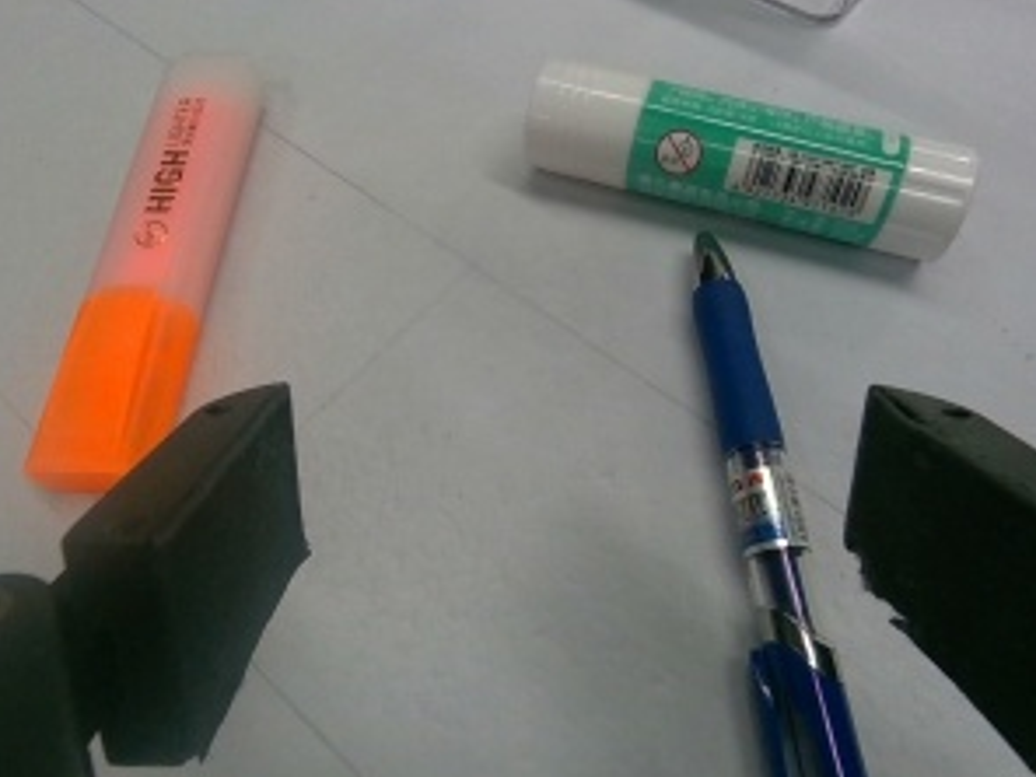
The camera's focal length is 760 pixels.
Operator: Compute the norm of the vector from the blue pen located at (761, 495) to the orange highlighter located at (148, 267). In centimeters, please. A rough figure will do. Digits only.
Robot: 13
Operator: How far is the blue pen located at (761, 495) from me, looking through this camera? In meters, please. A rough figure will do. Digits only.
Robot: 0.14
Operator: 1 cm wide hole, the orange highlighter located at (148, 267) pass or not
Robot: no
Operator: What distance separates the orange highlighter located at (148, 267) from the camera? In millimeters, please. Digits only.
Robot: 164
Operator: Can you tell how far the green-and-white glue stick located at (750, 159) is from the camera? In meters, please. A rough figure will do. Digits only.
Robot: 0.16
